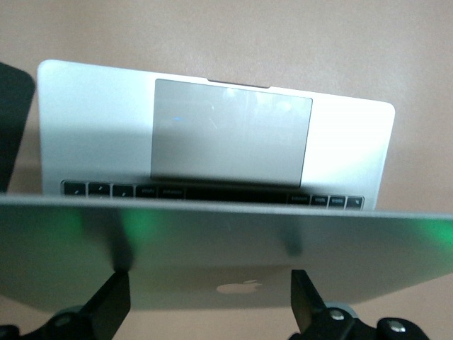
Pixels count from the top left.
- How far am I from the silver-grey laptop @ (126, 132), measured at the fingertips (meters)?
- 0.13 meters.
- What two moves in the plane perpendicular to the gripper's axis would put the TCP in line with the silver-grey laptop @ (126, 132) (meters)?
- 0.07 meters to the left, then 0.09 meters up.
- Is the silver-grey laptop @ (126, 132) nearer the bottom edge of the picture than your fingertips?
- No.
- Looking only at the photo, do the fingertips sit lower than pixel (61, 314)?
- No.
